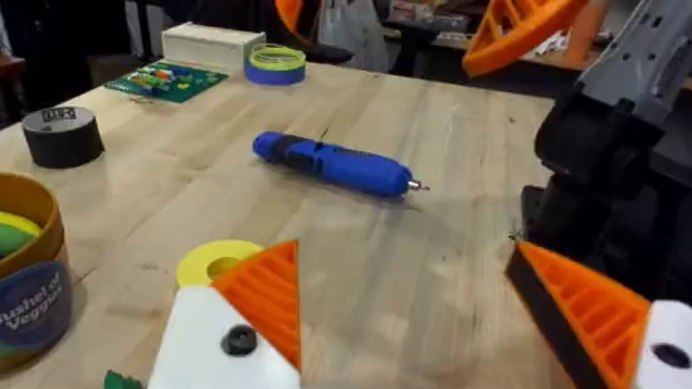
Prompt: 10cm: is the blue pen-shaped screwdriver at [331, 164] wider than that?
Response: No.

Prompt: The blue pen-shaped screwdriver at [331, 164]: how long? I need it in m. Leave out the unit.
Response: 0.229

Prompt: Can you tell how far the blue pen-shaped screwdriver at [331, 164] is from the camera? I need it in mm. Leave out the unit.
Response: 543

